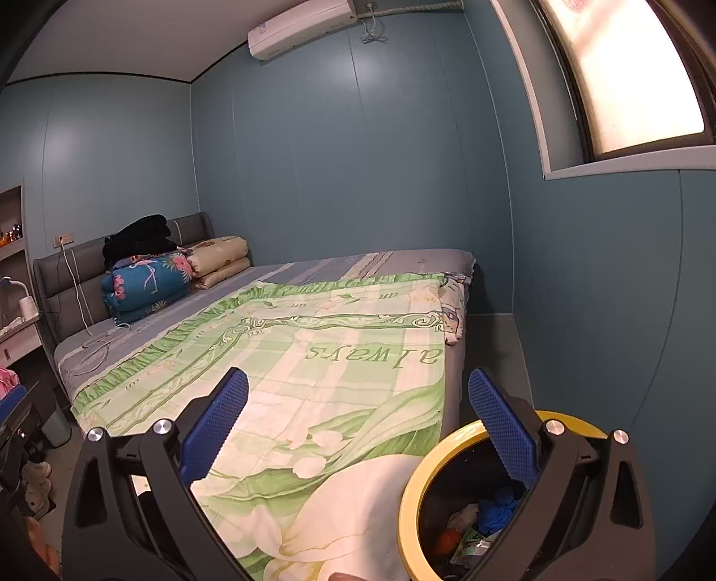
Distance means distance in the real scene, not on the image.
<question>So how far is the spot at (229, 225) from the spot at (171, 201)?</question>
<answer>roughly 0.69 meters</answer>
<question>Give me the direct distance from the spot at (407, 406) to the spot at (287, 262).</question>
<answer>Around 1.94 meters.</answer>
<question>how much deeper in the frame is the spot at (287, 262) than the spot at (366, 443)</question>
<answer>I'd say 1.84 meters.</answer>
